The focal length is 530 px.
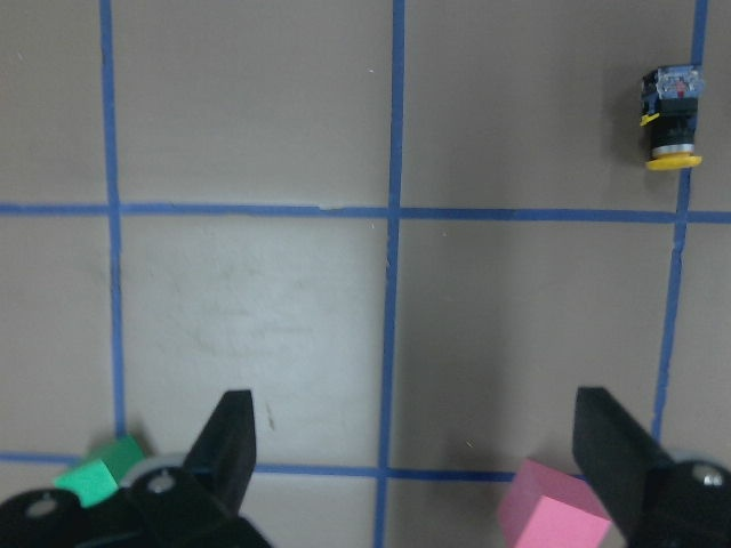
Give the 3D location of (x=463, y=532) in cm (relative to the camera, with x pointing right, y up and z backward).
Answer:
(8.4, -22.8, -47.0)

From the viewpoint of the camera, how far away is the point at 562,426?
460mm

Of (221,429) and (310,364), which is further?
(310,364)

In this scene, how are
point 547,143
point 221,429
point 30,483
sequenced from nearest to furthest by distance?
point 221,429 → point 547,143 → point 30,483

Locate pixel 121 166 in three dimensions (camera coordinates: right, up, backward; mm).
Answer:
(-209, 93, -448)

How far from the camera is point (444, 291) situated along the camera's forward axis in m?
0.452

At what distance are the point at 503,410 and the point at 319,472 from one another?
0.170 m

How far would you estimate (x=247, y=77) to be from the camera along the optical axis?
0.439 metres

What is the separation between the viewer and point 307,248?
0.452 m

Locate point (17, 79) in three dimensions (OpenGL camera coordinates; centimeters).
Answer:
(-29.5, 16.6, -44.3)

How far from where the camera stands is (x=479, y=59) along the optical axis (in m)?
0.433

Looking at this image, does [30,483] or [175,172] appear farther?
[30,483]

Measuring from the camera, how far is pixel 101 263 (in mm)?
456

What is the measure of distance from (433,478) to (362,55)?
14.44 inches

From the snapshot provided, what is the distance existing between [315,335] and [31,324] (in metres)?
0.249

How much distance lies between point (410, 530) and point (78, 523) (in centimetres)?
43.0

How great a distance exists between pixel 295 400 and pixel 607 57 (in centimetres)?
38.7

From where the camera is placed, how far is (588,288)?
450 mm

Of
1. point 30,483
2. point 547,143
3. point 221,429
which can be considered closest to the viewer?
point 221,429

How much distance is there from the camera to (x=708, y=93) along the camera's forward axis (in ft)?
1.419

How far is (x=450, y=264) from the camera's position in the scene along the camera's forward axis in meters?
0.450

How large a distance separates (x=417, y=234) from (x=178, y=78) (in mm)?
238
